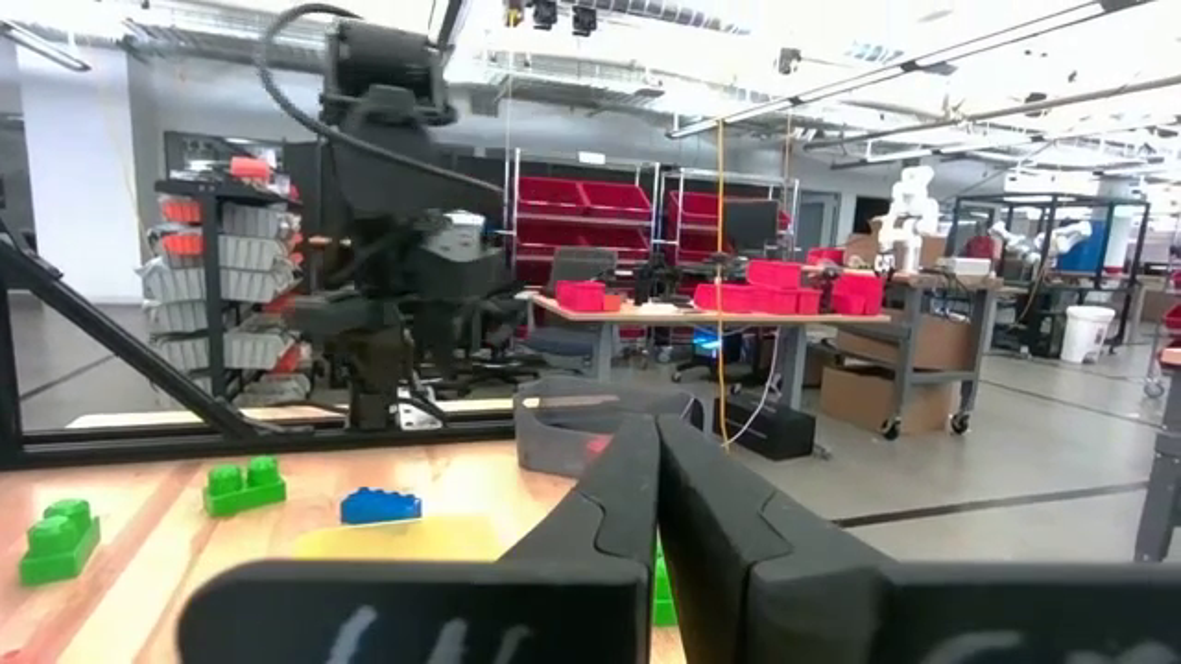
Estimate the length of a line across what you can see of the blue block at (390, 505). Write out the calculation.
True span ≈ 6.7 cm
Edges: (342, 505), (419, 505)
Span in pixels = 419 - 342 = 77 px
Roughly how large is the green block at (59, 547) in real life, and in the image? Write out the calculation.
True span ≈ 5.8 cm
Edges: (59, 502), (59, 580)
Span in pixels = 580 - 502 = 78 px
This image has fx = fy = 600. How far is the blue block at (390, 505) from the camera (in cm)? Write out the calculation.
Depth = focal length × true span / span in pixels = 600 × 6.7 / 77 = 52.2 cm
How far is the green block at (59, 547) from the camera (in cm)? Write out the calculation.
Depth = focal length × true span / span in pixels = 600 × 5.8 / 78 = 44.6 cm
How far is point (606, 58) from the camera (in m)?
4.601
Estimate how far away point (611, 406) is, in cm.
75.9
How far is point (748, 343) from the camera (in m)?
3.864
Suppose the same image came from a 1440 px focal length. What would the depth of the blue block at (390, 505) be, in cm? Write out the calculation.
Depth = focal length × true span / span in pixels = 1440 × 6.7 / 77 = 125.3 cm
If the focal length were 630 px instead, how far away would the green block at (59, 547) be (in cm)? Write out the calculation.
Depth = focal length × true span / span in pixels = 630 × 5.8 / 78 = 46.8 cm
